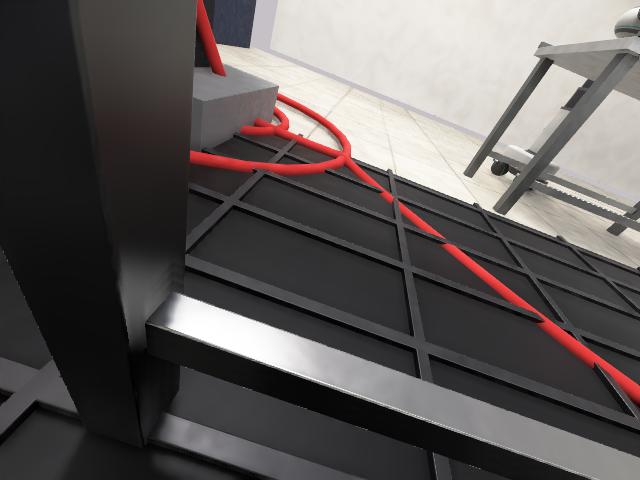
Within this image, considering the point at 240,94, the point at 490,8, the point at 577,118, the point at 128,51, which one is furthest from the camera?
the point at 490,8

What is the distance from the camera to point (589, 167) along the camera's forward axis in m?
5.927

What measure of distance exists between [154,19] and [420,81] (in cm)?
672.4

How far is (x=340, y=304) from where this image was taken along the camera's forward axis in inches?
19.75

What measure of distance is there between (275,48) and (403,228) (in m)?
6.443

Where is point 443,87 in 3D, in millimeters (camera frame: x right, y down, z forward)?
(2574, -3178, 5575)

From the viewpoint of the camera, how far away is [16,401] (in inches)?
9.87

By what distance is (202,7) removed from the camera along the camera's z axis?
89.5 centimetres

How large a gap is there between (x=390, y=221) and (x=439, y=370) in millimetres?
460

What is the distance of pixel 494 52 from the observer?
16.881ft

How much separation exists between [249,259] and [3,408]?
0.334 meters

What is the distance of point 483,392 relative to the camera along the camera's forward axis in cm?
44.9

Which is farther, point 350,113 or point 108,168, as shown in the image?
point 350,113

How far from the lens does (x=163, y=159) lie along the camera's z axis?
5.09 inches

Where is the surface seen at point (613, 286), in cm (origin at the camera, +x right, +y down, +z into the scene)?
(110.5, 17.5, 100.7)

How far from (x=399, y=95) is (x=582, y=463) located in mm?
6658

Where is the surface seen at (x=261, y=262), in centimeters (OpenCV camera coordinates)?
(-11.4, 4.4, 52.2)

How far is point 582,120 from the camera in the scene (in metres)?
1.160

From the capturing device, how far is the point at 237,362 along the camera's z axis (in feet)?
0.586

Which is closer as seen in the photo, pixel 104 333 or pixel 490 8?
pixel 104 333

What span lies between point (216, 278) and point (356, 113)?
2.529m

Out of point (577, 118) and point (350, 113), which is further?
point (350, 113)

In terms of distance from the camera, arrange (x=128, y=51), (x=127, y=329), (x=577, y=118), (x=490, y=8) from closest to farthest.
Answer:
(x=128, y=51), (x=127, y=329), (x=577, y=118), (x=490, y=8)
